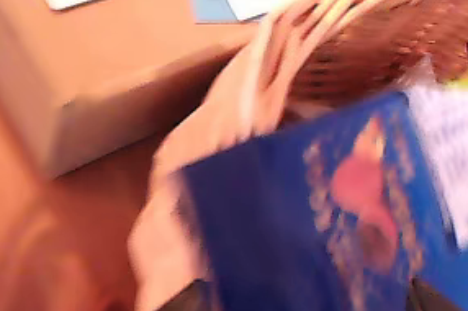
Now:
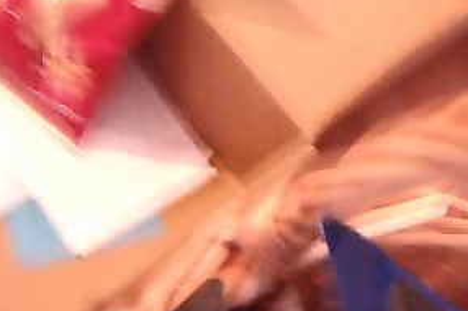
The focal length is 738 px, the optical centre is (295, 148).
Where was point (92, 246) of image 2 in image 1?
[251, 16]
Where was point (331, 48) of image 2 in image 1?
out of view
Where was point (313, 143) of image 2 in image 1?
out of view
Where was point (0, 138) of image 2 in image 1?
out of view
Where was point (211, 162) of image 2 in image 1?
out of view
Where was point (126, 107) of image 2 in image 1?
out of view
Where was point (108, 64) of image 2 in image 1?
out of view
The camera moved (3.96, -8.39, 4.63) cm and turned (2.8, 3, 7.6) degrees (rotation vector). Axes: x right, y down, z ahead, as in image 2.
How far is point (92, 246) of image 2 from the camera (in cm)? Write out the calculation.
Same point in image 1: (251, 16)
Lens distortion: small
Corrected for the turn = (251, 16) rotated by (-2.8, -3, -7.6) degrees = (198, 62)
Shift in y = 62 - 246 = -184 px
Pixels from centre = 62 - 148 = -86 px
Depth = (focal length * move down - pixels from centre * move ahead) / shift = (738 * (-8.39) - (-86) * 4.63) / (-184) = (-6191.82 - (-398.18)) / (-184) = -5793.64 / (-184) = 31.5 cm
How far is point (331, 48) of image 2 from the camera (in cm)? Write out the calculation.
Same point in image 1: out of view, so can't triangulate
Depth ~ 33.3 cm
